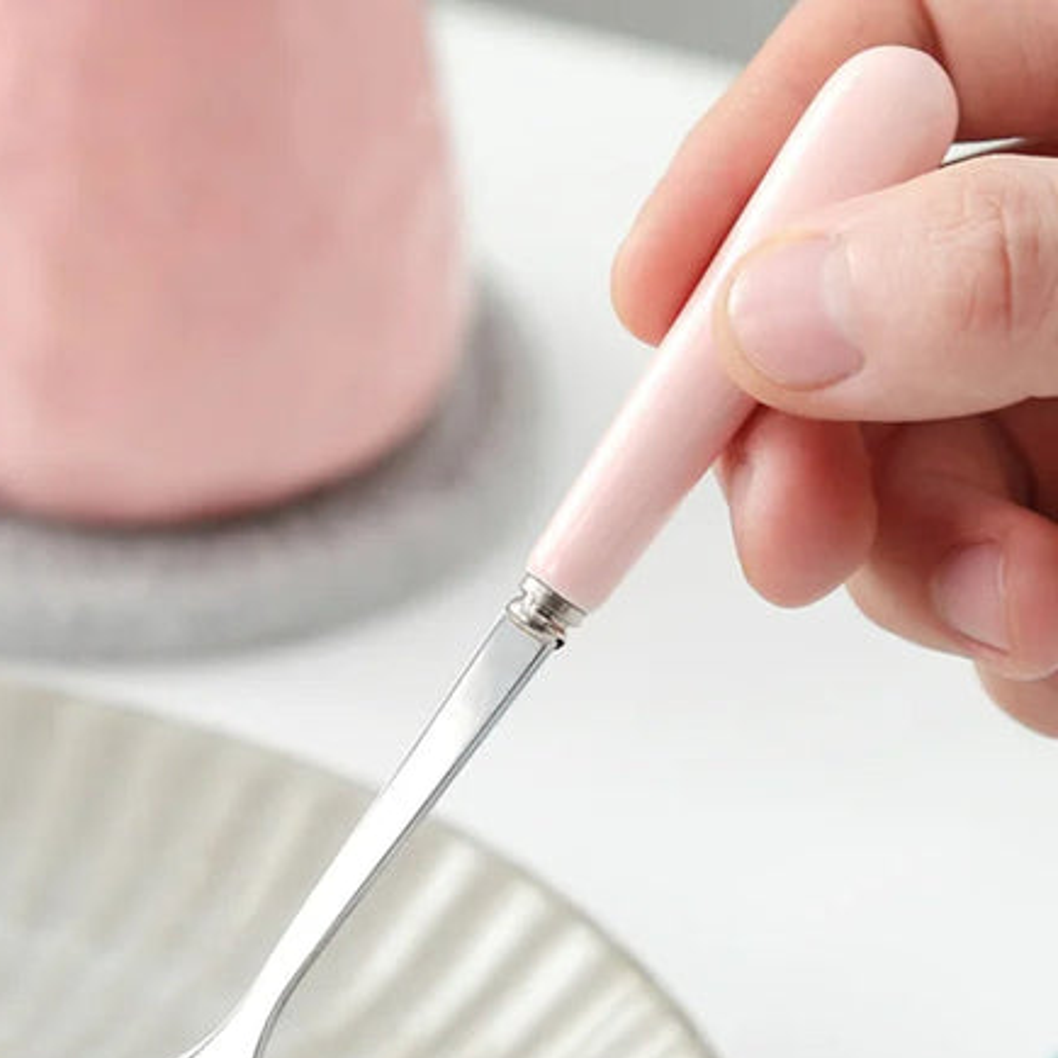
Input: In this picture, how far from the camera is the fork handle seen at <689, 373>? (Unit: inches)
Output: 13.1 in
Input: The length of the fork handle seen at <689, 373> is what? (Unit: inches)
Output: 2.2 in
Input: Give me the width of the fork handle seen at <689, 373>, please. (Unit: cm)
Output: 1.1 cm
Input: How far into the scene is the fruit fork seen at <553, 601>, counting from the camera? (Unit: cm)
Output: 33.7 cm
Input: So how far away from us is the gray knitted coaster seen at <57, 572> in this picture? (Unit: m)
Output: 0.485 m
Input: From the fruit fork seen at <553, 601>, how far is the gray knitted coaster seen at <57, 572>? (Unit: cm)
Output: 15.7 cm
